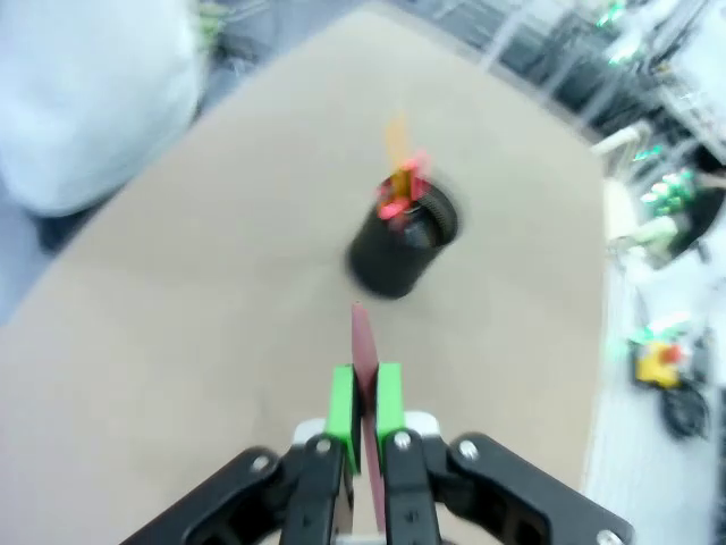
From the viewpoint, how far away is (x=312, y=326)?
0.382m

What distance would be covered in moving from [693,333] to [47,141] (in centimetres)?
118.5

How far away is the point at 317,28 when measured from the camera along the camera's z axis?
228.1 centimetres

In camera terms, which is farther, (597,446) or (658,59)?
(658,59)

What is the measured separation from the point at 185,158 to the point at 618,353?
78.5cm

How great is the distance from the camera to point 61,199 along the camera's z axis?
462 mm

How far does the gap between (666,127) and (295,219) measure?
264.0 cm

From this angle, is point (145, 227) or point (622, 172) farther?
point (622, 172)

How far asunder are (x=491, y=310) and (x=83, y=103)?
1.809 feet

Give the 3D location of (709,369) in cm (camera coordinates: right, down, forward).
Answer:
(78.9, 20.0, 69.8)

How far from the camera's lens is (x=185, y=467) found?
0.944 ft

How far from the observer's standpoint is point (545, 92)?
2.010m

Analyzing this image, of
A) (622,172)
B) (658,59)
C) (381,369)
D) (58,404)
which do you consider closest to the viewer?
(381,369)

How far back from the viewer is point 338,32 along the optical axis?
2.080 feet

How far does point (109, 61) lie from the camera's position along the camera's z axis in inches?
14.74

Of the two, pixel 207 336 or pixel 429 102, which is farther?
pixel 429 102

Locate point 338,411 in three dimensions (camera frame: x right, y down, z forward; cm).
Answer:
(-0.9, 4.0, 12.4)

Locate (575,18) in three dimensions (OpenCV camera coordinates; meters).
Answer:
(1.268, -1.601, 1.909)

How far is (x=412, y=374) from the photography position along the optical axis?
0.390m

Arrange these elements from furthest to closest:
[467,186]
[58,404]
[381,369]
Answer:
1. [467,186]
2. [58,404]
3. [381,369]

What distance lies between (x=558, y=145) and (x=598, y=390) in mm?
462

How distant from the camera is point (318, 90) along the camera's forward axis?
541 millimetres

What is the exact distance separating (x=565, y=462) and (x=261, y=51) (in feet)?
7.737
